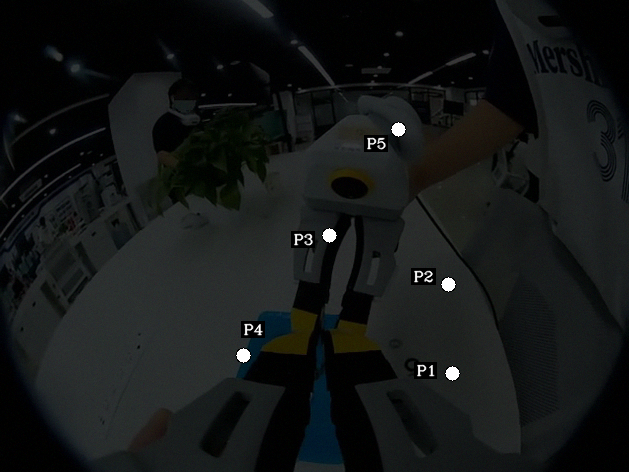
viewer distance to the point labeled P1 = 17.4 centimeters.
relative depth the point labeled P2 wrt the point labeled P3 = 13.4 centimeters.
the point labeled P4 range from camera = 24.3 centimeters.
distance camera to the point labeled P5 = 11.4 centimeters.
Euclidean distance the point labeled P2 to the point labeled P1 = 16.3 centimeters.
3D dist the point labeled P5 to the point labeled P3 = 9.4 centimeters.
